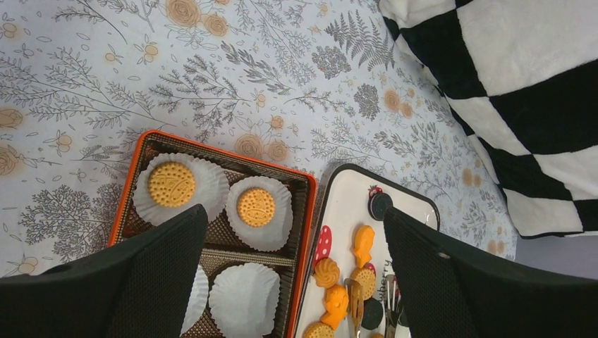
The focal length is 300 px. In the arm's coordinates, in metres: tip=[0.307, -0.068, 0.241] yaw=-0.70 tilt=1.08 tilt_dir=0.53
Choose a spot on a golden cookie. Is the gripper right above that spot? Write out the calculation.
Golden cookie: at (171, 184)
Where the gripper would land: (190, 206)
Offset right in the image ≈ -0.025 m
Offset up in the image ≈ 0.023 m
Image right, in the arm's axes = (cos(yaw), sin(yaw)) = (cos(-0.70), sin(-0.70)) = (0.765, -0.644)
Image up, in the arm's axes = (-sin(yaw), cos(yaw)) = (0.644, 0.765)
Move = offset right × image right + offset up × image up = -0.025 × (0.765, -0.644) + 0.023 × (0.644, 0.765) = (-0.004, 0.034) m
Target = tip + move = (0.307, -0.068) + (-0.004, 0.034) = (0.303, -0.034) m
Distance to move = √((-0.004)² + 0.034²) = 0.034 m
Lined up (within 0.02 m)? 0.034 ≥ 0.02, so no
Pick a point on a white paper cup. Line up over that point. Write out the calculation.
White paper cup: at (266, 239)
Where the gripper would land: (190, 206)
Offset right in the image ≈ 0.090 m
Offset up in the image ≈ -0.040 m
Image right, in the arm's axes = (cos(yaw), sin(yaw)) = (cos(-0.70), sin(-0.70)) = (0.765, -0.644)
Image up, in the arm's axes = (-sin(yaw), cos(yaw)) = (0.644, 0.765)
Move = offset right × image right + offset up × image up = 0.090 × (0.765, -0.644) + (-0.040) × (0.644, 0.765) = (0.043, -0.089) m
Target = tip + move = (0.307, -0.068) + (0.043, -0.089) = (0.350, -0.157) m
Distance to move = √(0.043² + (-0.089)²) = 0.099 m
Already lined up (within 0.02 m)? 0.099 ≥ 0.02, so no
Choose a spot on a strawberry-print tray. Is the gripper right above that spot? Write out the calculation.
Strawberry-print tray: at (354, 183)
Where the gripper would land: (190, 206)
Offset right in the image ≈ 0.247 m
Offset up in the image ≈ 0.036 m
Image right, in the arm's axes = (cos(yaw), sin(yaw)) = (cos(-0.70), sin(-0.70)) = (0.765, -0.644)
Image up, in the arm's axes = (-sin(yaw), cos(yaw)) = (0.644, 0.765)
Move = offset right × image right + offset up × image up = 0.247 × (0.765, -0.644) + 0.036 × (0.644, 0.765) = (0.212, -0.132) m
Target = tip + move = (0.307, -0.068) + (0.212, -0.132) = (0.519, -0.200) m
Distance to move = √(0.212² + (-0.132)²) = 0.250 m
Lined up (within 0.02 m)? 0.250 ≥ 0.02, so no
